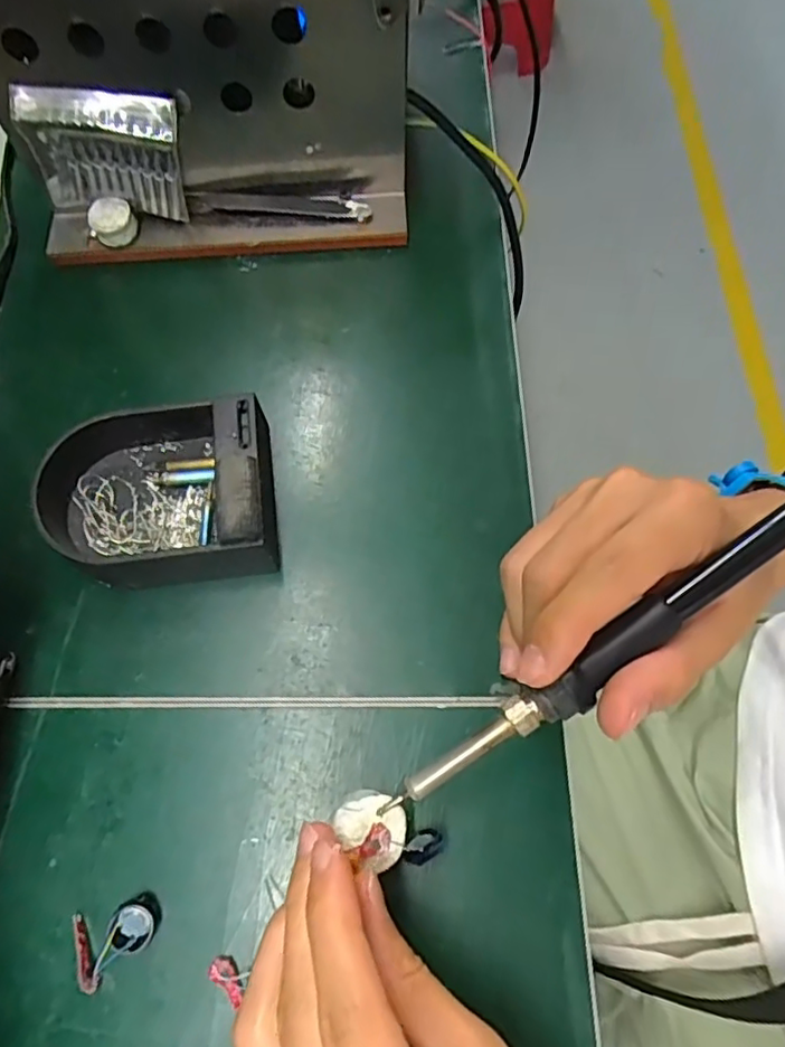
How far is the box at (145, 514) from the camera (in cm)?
29.8
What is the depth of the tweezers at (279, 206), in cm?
36.8
